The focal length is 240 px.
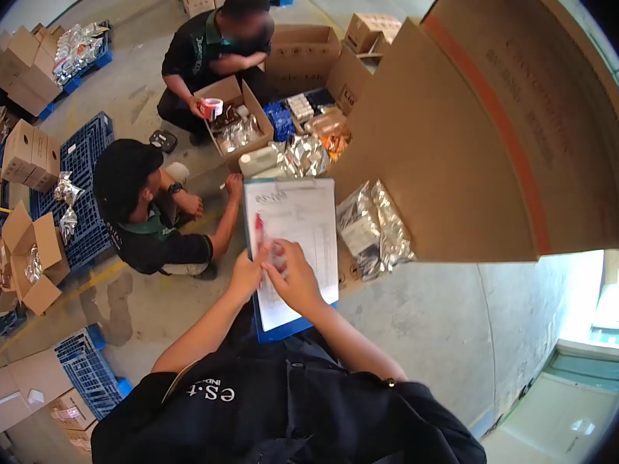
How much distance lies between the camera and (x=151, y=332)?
1.19 m

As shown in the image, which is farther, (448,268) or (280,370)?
(448,268)

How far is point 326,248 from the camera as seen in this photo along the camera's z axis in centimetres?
54.3

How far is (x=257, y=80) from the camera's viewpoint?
1249mm

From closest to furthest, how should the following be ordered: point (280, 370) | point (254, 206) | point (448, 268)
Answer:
point (280, 370), point (254, 206), point (448, 268)

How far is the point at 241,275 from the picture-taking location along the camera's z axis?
1.324 ft

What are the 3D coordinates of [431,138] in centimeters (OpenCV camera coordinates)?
(31.7, -24.0, 52.4)

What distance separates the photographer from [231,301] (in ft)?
1.25

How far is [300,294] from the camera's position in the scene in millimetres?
387

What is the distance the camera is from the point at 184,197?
0.81 metres

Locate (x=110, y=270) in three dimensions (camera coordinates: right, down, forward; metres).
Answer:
(-1.332, 0.262, 1.174)

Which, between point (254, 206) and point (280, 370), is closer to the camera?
point (280, 370)

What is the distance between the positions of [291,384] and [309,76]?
1.61 meters

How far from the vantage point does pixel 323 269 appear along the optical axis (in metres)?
0.55

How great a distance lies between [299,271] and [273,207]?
0.437ft

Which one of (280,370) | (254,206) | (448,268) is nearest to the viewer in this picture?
(280,370)

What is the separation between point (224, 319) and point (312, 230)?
259 mm

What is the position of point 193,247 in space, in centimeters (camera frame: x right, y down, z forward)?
(-42.9, 5.7, 80.8)

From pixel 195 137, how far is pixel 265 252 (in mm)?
1269

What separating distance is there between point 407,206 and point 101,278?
182.3 centimetres

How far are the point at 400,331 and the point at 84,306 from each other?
7.533ft

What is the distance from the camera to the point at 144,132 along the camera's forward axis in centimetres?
127.1
